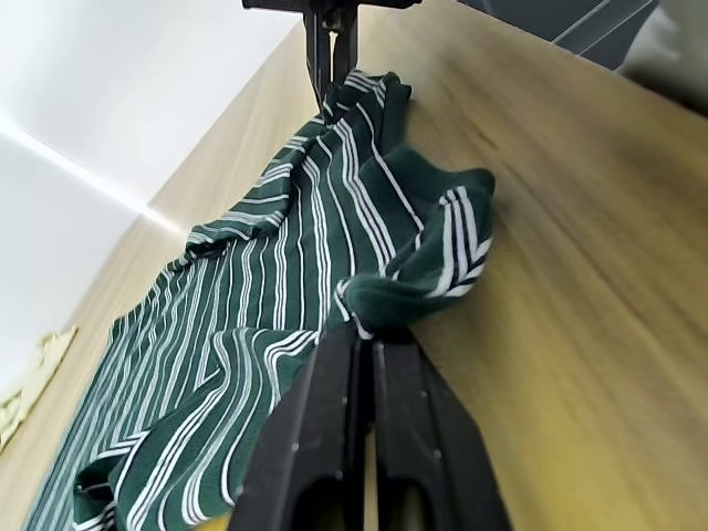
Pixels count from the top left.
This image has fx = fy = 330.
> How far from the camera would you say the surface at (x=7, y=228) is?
65.9 cm
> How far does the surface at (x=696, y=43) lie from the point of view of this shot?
11.3 cm
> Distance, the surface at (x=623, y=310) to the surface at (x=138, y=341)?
40.1 cm
